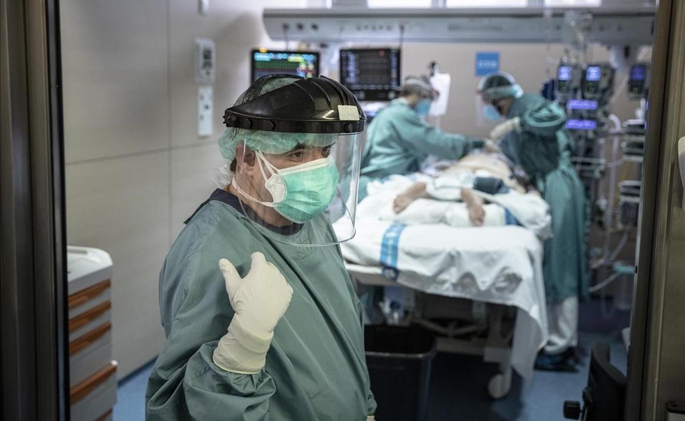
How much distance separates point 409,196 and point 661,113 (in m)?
2.25

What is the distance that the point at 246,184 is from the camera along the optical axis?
1.64 m

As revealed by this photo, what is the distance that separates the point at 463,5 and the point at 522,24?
2.02ft

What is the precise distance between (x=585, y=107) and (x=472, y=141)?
76cm

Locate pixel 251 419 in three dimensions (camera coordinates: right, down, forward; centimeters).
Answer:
(-18, 41, 141)

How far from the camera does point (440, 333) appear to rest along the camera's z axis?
13.4 feet

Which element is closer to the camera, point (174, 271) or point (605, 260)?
point (174, 271)

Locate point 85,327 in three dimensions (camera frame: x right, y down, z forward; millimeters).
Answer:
(-992, 450, 2799)

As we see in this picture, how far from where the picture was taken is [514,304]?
333cm

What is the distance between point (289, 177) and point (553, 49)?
196 inches

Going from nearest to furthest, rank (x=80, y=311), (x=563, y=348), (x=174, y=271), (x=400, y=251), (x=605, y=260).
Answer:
(x=174, y=271) → (x=80, y=311) → (x=400, y=251) → (x=563, y=348) → (x=605, y=260)

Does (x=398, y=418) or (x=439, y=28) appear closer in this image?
(x=398, y=418)

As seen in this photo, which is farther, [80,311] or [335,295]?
[80,311]

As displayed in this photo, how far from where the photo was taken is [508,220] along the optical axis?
3.84 metres

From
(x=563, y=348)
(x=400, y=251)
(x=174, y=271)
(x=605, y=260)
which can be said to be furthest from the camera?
(x=605, y=260)

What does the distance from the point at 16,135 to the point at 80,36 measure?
4.66 feet

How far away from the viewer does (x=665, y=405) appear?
5.73ft

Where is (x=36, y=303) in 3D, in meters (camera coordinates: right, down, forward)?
(-0.89, 0.27, 2.10)

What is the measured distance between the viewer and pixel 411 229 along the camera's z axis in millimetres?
3588

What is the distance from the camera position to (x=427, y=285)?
3.42 meters

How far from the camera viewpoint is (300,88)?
1591mm

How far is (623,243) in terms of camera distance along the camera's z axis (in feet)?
18.4

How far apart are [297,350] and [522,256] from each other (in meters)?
1.99
